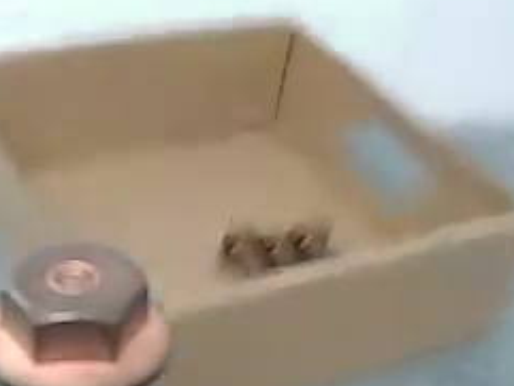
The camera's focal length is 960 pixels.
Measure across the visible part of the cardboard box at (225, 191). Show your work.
True span ≈ 21.1 cm
Endpoints: (79, 45), (395, 361)
Apparent span = √((395 - 79)² + (361 - 45)²) = 447 px
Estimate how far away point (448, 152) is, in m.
0.436
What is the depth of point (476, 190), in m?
0.425
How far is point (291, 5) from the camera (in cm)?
53.4
